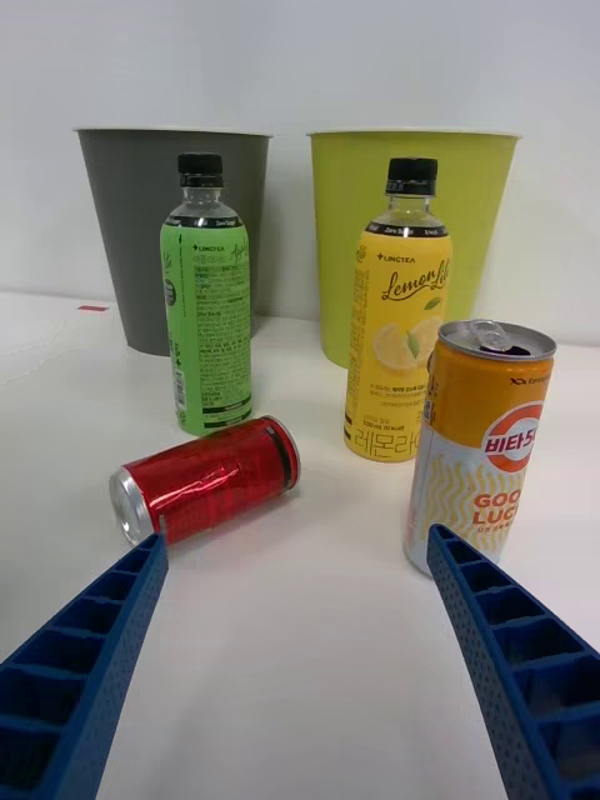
Question: What's the end-to-end length of the red can seen at (186, 490)? A rough figure will do.
Answer: It's 109 millimetres long.

Question: Does the light green bin or the orange-gold can seen at (484, 398) sit farther from the camera?
Answer: The light green bin is further.

Question: How much jaw opening does the red can seen at (186, 490) require? A rough figure will do.
Answer: Probably around 49 millimetres.

Question: Edge to edge, how wide is the yellow bottle? A rough figure will do.
Answer: Just about 60 millimetres.

